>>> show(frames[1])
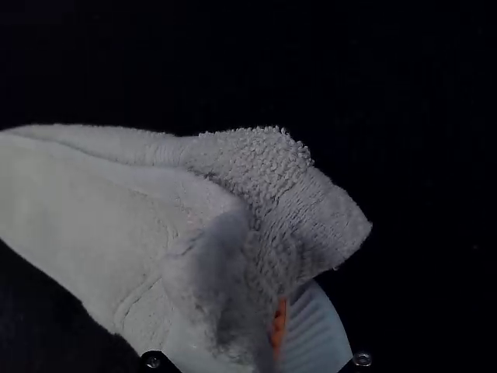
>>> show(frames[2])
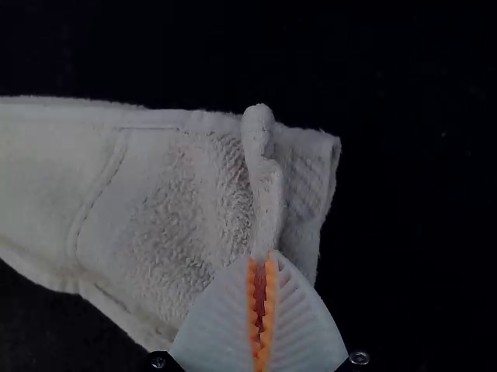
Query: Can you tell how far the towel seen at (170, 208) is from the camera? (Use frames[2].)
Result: I'd say 16.3 cm.
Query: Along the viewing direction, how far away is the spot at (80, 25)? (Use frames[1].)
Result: Somewhere near 33.3 cm.
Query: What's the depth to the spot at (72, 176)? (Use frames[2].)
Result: 18.7 cm, roughly.
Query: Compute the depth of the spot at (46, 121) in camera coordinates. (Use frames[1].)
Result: 31.4 cm or so.
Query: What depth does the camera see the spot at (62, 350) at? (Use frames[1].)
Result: 24.6 cm or so.
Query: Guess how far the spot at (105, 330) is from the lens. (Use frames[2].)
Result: Roughly 18.8 cm.
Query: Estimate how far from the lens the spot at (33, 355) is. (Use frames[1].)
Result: Around 26.0 cm.
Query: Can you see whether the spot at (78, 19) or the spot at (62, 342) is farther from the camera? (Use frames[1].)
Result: The spot at (78, 19), by depth.
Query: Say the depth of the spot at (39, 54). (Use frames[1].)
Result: Roughly 35.9 cm.
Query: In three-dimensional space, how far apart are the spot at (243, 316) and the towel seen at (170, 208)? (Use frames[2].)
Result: 6.3 cm or so.
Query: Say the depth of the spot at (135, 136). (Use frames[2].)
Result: The depth is 17.7 cm.
